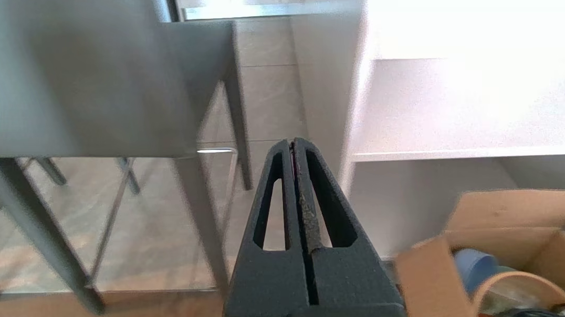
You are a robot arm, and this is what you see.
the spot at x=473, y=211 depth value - 67.4 centimetres
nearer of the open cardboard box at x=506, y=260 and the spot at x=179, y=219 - The open cardboard box at x=506, y=260
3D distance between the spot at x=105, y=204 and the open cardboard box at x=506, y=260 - 113.1 centimetres
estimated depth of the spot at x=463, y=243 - 74.8 centimetres
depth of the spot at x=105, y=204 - 106.3 centimetres
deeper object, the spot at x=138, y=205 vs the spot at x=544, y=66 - The spot at x=138, y=205
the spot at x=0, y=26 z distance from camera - 33.3 centimetres
